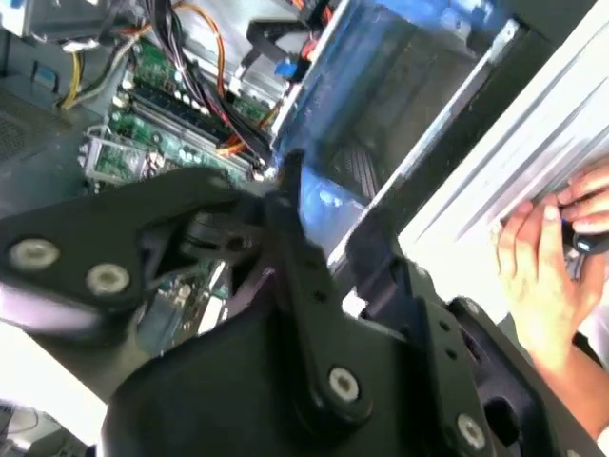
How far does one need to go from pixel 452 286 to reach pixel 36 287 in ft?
1.606

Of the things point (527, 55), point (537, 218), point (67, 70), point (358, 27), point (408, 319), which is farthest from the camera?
point (537, 218)

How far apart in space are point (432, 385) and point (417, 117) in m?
0.264

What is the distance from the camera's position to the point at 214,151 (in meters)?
0.379

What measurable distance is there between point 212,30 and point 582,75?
13.66 inches

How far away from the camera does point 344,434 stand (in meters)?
0.061

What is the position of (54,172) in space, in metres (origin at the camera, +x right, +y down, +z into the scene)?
(-0.229, -0.050, 0.345)

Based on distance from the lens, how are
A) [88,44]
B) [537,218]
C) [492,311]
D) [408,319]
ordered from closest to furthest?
[408,319], [88,44], [537,218], [492,311]

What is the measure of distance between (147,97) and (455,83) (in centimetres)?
26.8

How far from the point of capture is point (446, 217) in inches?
17.05

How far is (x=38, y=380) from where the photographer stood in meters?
0.063

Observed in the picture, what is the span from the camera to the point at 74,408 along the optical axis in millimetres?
62

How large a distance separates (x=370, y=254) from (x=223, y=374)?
0.277 feet

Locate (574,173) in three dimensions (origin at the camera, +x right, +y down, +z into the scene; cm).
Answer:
(29.0, -5.6, 39.8)

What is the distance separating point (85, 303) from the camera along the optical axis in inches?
2.35

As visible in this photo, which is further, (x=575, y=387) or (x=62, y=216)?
(x=575, y=387)

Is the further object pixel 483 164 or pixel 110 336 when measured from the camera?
pixel 483 164

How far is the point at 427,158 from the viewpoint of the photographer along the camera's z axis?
22.0cm

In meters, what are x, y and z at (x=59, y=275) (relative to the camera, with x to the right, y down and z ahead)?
(-0.040, 0.008, 0.061)

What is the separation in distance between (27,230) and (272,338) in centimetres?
4.8

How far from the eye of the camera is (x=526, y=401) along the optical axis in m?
0.088

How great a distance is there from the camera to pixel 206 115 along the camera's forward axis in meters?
0.363
